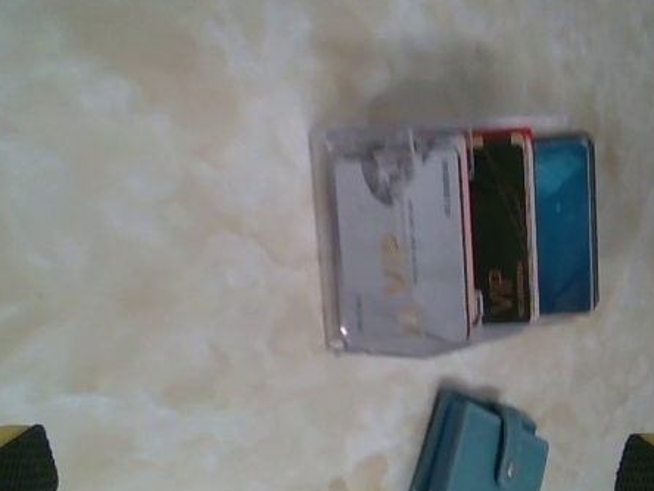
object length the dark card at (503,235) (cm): 8.9
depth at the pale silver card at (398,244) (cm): 26.4
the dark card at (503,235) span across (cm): 2.6
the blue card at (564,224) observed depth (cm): 28.4
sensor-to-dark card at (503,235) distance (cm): 27.1
